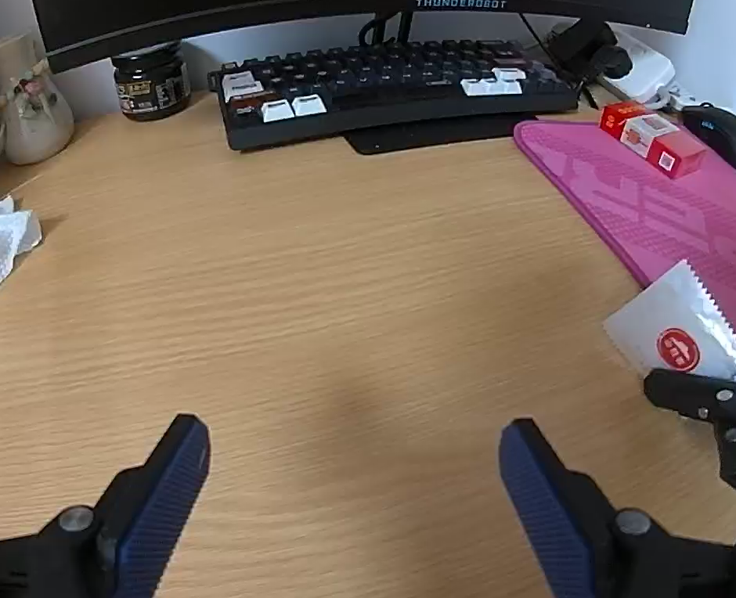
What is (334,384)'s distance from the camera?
20.8cm

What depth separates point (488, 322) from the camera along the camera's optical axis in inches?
9.19

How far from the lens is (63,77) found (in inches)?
13.58

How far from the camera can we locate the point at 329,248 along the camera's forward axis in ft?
0.871

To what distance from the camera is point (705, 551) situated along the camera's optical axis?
0.213 feet

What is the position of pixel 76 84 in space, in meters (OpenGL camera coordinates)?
(-0.271, 0.200, -0.356)

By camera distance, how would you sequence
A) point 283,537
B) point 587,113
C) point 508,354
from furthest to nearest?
1. point 587,113
2. point 508,354
3. point 283,537

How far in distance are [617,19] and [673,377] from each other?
328mm

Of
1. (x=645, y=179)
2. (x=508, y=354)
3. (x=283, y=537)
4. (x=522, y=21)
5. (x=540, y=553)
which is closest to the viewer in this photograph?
(x=540, y=553)

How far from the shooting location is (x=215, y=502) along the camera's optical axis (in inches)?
6.65

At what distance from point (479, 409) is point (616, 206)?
0.195m

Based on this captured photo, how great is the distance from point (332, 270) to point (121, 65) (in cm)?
27.5

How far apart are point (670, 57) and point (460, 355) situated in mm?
517

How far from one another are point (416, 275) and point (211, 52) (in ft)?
1.043

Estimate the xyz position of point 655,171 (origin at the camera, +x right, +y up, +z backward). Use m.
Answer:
(0.239, 0.104, -0.338)

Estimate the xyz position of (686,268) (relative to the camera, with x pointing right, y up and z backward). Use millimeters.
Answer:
(132, 12, -168)

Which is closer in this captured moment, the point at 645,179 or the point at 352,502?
the point at 352,502

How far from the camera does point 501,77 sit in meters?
0.381

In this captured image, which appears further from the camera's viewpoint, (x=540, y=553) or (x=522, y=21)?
(x=522, y=21)

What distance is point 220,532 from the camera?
0.161 meters

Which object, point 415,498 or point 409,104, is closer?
point 415,498

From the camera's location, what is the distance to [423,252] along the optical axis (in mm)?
266

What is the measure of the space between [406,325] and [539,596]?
13.8 cm
